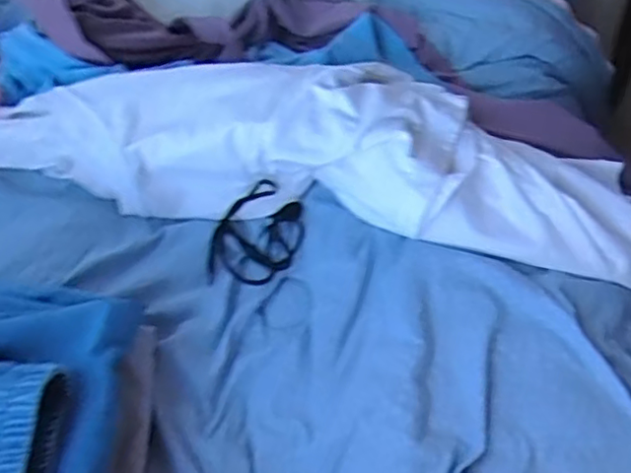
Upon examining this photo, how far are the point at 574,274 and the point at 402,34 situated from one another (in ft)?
1.02

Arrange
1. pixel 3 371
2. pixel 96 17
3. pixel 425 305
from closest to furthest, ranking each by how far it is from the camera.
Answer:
pixel 3 371
pixel 425 305
pixel 96 17

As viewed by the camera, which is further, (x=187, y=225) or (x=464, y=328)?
(x=187, y=225)

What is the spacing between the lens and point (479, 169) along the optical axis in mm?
555

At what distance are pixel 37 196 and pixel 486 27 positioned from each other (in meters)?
0.50

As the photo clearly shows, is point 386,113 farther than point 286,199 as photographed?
No

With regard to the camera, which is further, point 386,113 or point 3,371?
point 386,113

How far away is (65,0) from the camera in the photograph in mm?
594

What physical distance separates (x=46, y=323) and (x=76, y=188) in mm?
171

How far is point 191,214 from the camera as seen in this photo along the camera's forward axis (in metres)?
0.63

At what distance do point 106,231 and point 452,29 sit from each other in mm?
427

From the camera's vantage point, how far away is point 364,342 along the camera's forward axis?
1.729ft

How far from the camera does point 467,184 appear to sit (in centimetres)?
54.3

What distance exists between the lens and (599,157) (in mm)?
594

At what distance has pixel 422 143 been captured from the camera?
0.56 meters

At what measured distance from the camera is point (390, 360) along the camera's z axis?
0.51 metres

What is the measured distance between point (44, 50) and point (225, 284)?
0.28 m

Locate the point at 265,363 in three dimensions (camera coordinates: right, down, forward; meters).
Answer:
(-0.042, 0.108, 0.548)

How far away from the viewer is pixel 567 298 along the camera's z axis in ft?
1.71

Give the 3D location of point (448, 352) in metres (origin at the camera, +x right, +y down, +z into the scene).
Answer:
(0.108, 0.095, 0.514)

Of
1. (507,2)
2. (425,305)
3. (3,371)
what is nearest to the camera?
(3,371)

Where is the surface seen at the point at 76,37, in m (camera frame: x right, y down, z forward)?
(-0.220, -0.184, 0.603)

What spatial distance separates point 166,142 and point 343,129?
0.525ft
